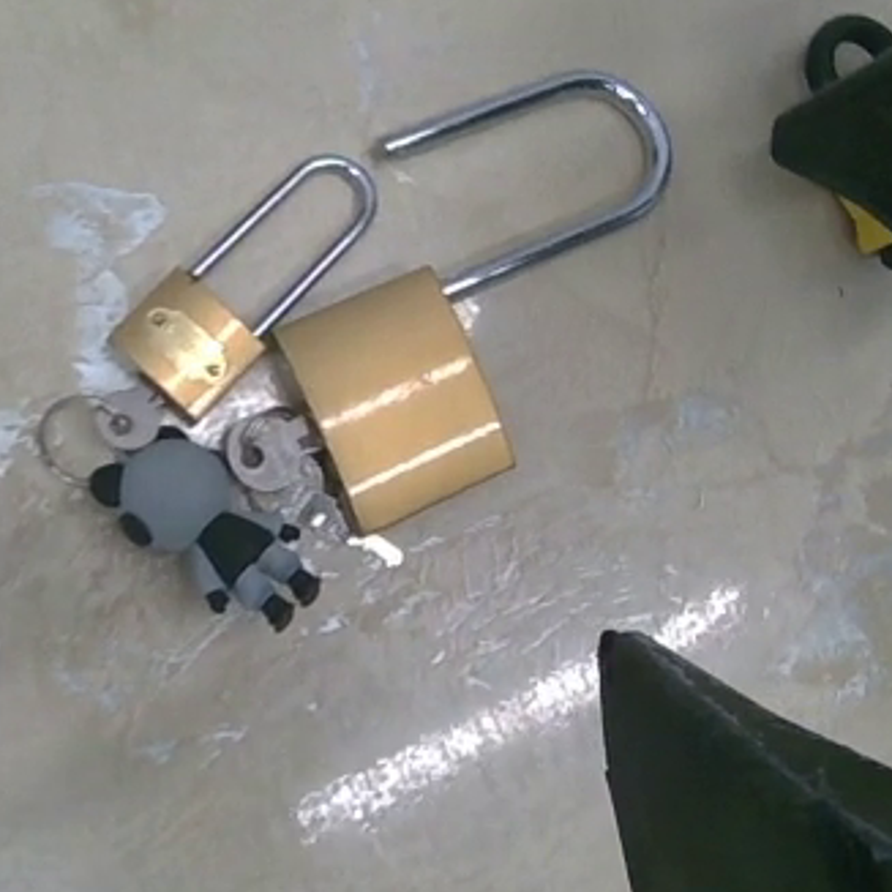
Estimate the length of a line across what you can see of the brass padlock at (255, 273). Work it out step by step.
Physical size ≈ 2.5 cm
Edges: (221, 238), (290, 308)
Size in the image = √((290 - 221)² + (308 - 238)²) = 98 px
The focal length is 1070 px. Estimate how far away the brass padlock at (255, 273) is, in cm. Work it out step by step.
Distance = focal length · physical size / size in the image = 1070 · 2.5 / 98 = 27.3 cm
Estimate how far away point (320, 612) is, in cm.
27.6
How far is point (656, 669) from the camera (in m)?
0.12
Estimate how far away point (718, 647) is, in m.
0.30
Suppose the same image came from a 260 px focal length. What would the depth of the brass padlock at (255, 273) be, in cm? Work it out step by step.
Distance = focal length · physical size / size in the image = 260 · 2.5 / 98 = 6.6 cm
